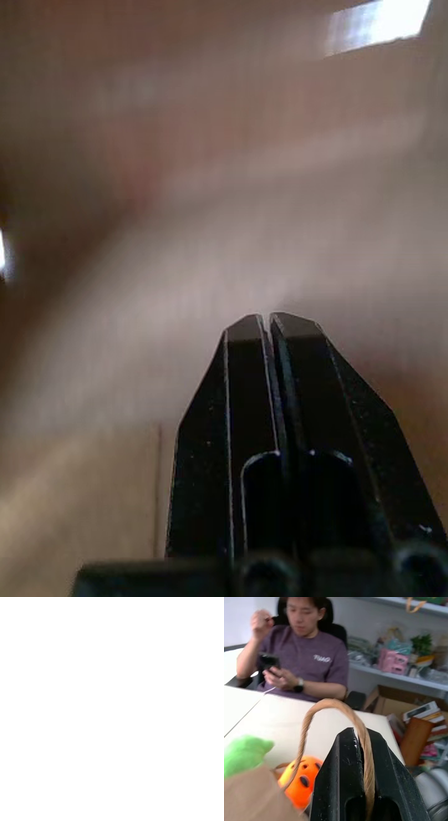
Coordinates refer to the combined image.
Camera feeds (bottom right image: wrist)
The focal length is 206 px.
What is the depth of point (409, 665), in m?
1.504
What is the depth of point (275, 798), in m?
0.198
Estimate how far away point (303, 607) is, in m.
0.923
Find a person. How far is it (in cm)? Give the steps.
Position in the image: (307, 654)
Endpoints: (243, 649), (346, 649)
Size in the image = 346 - 243 = 103 px
True size: about 50.4 cm
Distance = focal length * true size / size in the image = 206 * 50.4 / 103 = 100.8 cm
